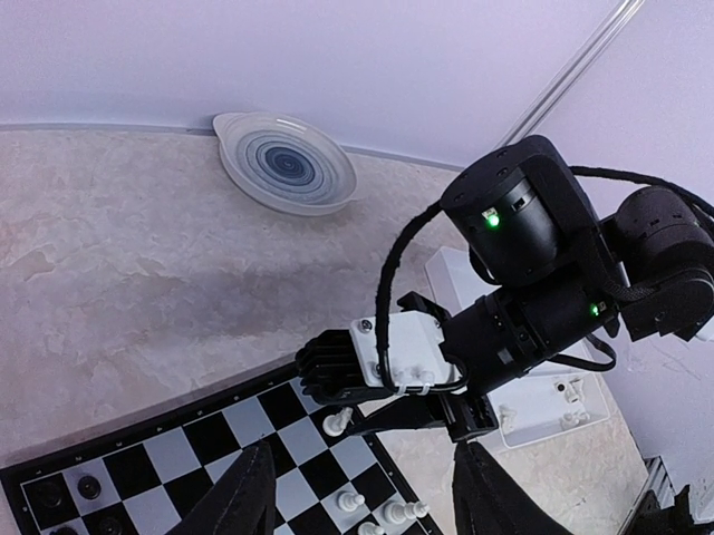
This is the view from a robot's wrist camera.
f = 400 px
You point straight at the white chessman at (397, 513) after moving 31 millimetres to the right and 209 millimetres down.
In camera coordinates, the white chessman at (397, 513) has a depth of 273 millimetres.
